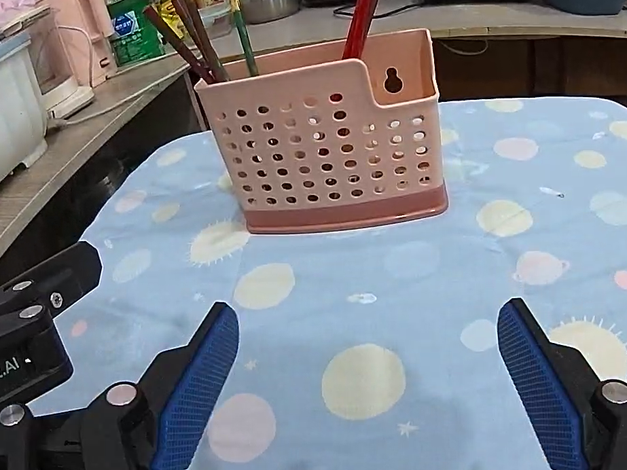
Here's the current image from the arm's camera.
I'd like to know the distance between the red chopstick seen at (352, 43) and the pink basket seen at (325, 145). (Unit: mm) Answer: About 82 millimetres.
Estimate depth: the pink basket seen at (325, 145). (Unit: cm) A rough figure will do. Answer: About 32 centimetres.
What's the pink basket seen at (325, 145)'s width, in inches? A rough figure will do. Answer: About 7 inches.
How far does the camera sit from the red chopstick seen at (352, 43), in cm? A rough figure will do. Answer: About 31 centimetres.
